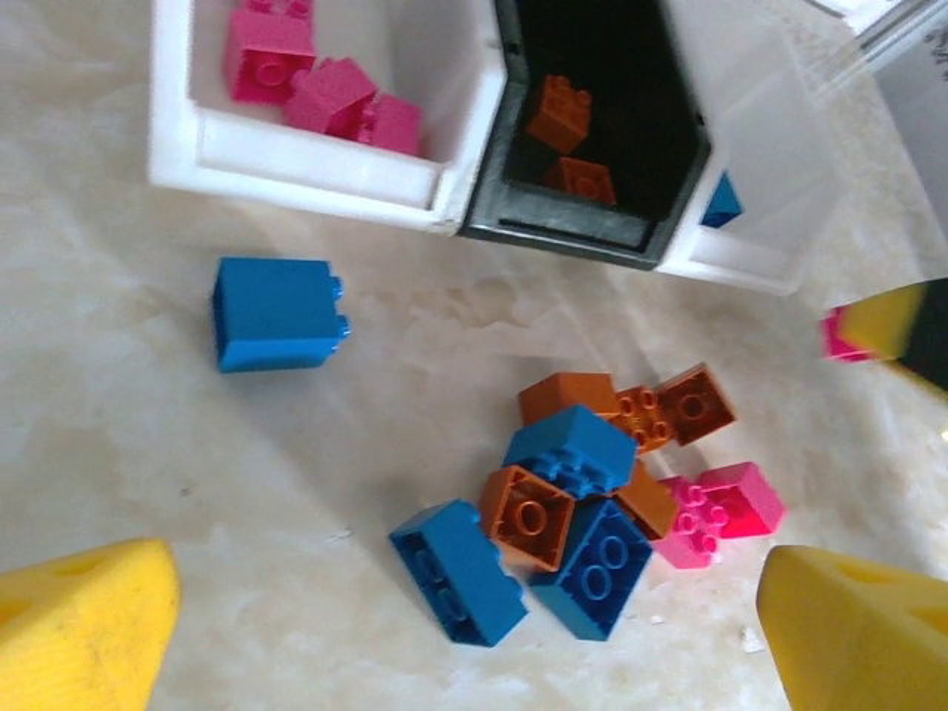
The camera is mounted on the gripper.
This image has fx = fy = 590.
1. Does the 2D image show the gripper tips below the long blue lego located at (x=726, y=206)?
Yes.
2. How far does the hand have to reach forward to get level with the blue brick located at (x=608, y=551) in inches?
4.7 inches or so.
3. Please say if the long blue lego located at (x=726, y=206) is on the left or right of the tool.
Right, no doubt.
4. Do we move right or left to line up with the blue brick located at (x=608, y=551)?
Going by the photo, right.
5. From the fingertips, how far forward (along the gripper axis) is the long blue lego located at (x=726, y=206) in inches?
11.5 inches ahead.
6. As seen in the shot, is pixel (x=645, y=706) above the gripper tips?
No.
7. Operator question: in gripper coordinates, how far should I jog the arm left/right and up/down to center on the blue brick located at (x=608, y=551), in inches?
Go 2.4 inches right and 4.4 inches down.
